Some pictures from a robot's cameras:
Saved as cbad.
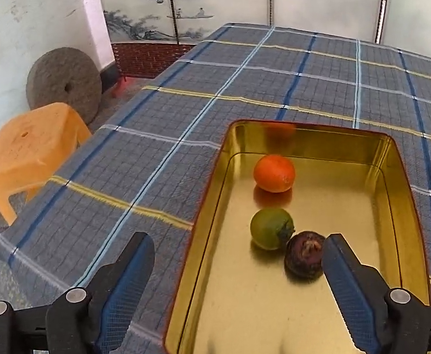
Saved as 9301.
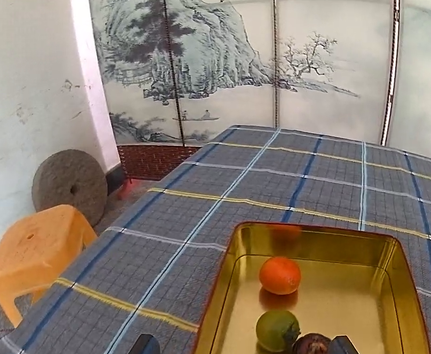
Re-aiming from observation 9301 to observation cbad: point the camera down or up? down
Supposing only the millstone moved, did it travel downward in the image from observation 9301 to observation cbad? no
